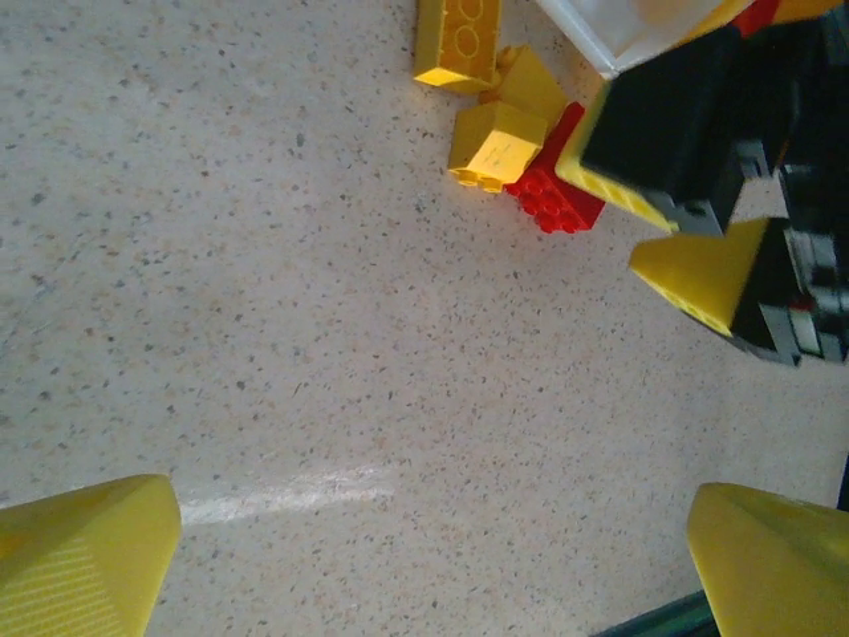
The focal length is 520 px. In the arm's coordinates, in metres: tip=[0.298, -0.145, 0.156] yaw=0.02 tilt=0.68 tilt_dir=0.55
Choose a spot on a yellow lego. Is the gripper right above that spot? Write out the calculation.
Yellow lego: pixel (458, 29)
Going straight down, the gripper lands at: (233, 357)
Gap right in the picture ≈ 0.095 m
Gap up in the picture ≈ 0.138 m
Picture right, in the arm's axes = (cos(yaw), sin(yaw)) = (cos(0.02), sin(0.02)) = (1.000, 0.020)
Picture up, in the arm's axes = (-sin(yaw), cos(yaw)) = (-0.020, 1.000)
Move = gap right × picture right + gap up × picture up = 0.095 × (1.000, 0.020) + 0.138 × (-0.020, 1.000) = (0.092, 0.140) m
New position = tip + move = (0.298, -0.145) + (0.092, 0.140) = (0.390, -0.005) m
Length of the move = √(0.092² + 0.140²) = 0.168 m
Lined up (within 0.02 m)? 0.168 ≥ 0.02, so no
